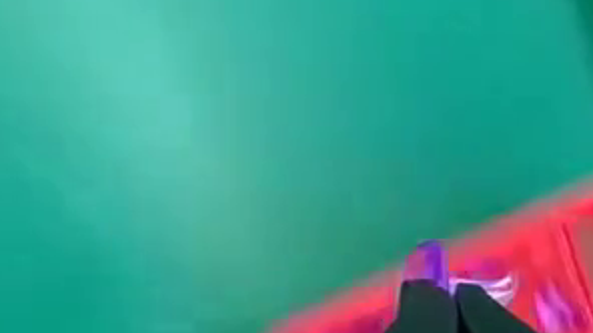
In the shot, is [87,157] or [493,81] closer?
[87,157]

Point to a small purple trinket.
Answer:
(427, 263)

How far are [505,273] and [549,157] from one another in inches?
2.17

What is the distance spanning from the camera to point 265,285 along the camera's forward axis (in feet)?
0.703

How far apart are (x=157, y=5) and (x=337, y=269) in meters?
0.106

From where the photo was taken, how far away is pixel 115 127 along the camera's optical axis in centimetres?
21.2

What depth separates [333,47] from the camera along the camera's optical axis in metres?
0.236

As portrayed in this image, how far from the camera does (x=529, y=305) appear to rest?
0.762 feet

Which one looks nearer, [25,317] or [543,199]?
[25,317]

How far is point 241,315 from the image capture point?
0.210m

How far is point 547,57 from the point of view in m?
0.261

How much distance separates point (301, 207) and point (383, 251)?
0.111ft

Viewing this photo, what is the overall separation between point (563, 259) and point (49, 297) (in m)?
0.180

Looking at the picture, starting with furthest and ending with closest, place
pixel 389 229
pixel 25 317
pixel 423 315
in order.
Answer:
pixel 389 229, pixel 25 317, pixel 423 315

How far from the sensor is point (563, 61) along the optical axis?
10.36 inches

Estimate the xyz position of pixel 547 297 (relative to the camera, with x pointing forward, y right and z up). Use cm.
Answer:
(23.5, 9.6, -5.0)

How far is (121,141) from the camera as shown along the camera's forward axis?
21.1 centimetres

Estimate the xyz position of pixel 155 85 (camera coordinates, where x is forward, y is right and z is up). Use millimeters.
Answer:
(217, -44, 26)
